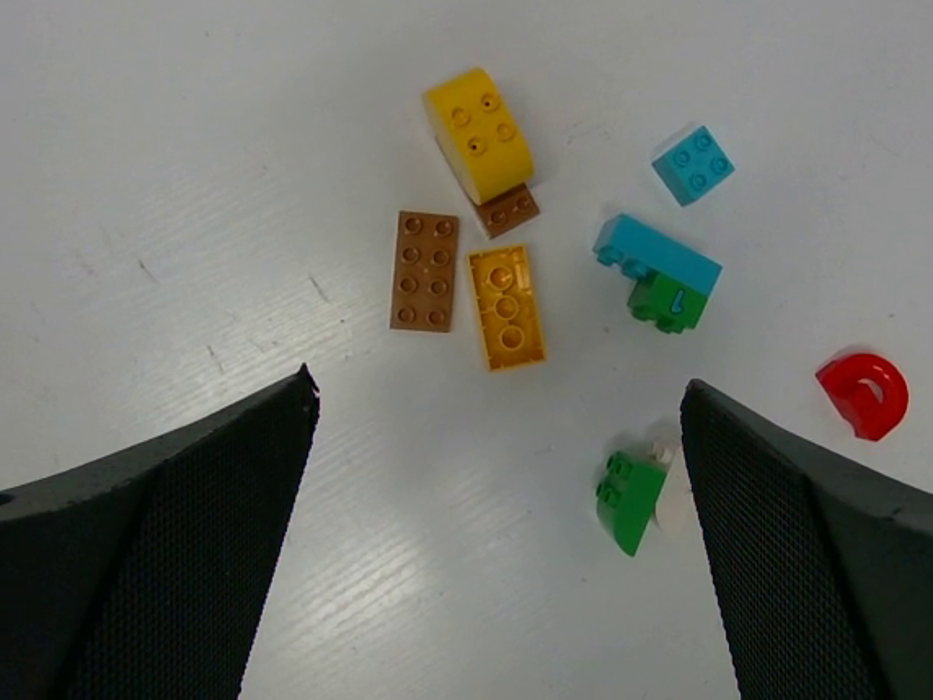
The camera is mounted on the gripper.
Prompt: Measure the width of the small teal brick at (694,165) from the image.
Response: My estimate is 36 mm.

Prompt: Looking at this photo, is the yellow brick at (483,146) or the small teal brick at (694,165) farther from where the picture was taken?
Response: The small teal brick lies farther out.

